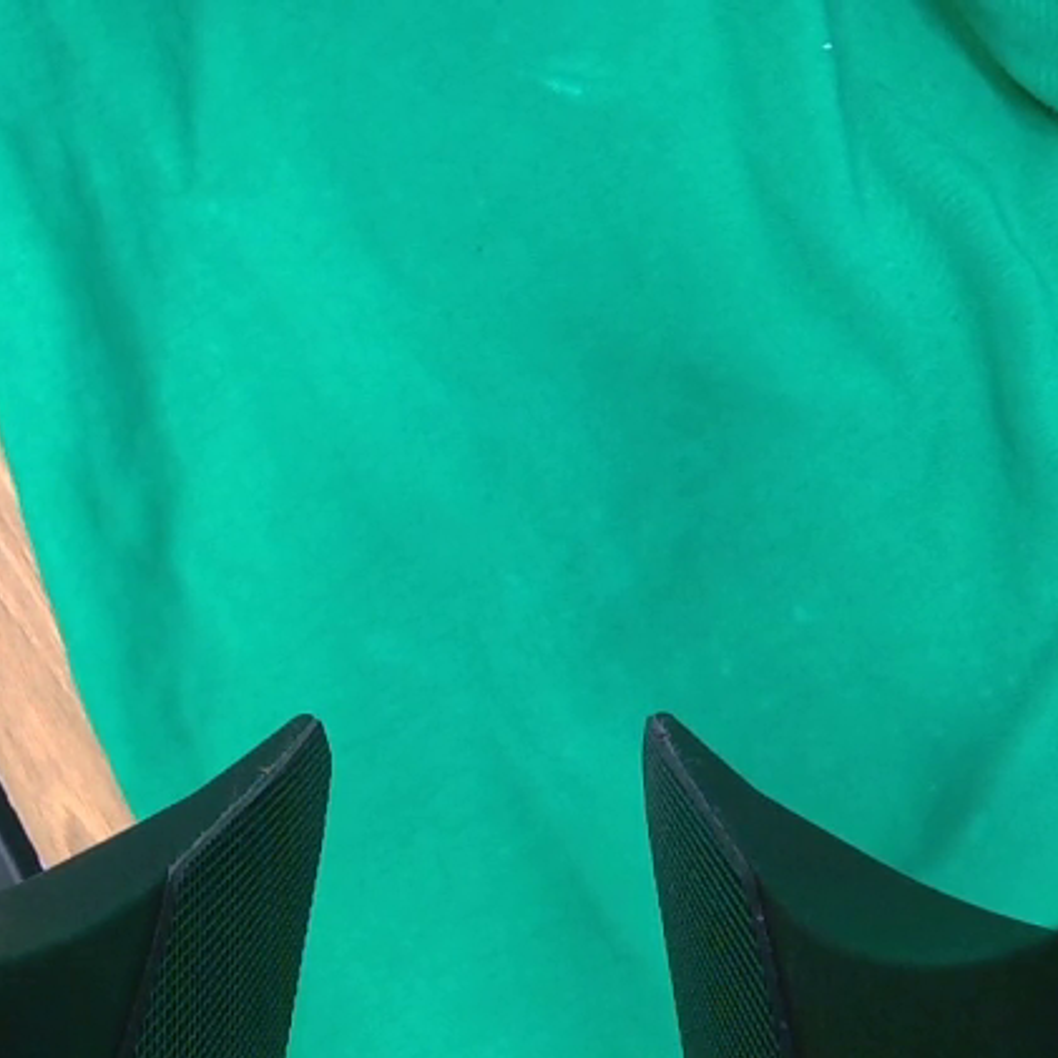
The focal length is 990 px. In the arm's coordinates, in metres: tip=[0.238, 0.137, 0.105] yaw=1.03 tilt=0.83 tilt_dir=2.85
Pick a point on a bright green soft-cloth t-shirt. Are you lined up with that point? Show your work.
Bright green soft-cloth t-shirt: pixel (493, 378)
Spot straight below the gripper: (592, 661)
Offset right in the picture ≈ -0.024 m
Offset up in the picture ≈ 0.067 m
Picture right, in the arm's axes = (cos(yaw), sin(yaw)) = (cos(1.03), sin(1.03)) = (0.515, 0.857)
Picture up, in the arm's axes = (-sin(yaw), cos(yaw)) = (-0.857, 0.515)
Move = offset right * picture right + offset up * picture up = -0.024 * (0.515, 0.857) + 0.067 * (-0.857, 0.515) = (-0.070, 0.014) m
New position = tip + move = (0.238, 0.137) + (-0.070, 0.014) = (0.168, 0.151) m
Length of the move = sqrt((-0.070)^2 + 0.014^2) = 0.071 m
Lined up (within 0.02 m)? 0.071 >= 0.02, so no
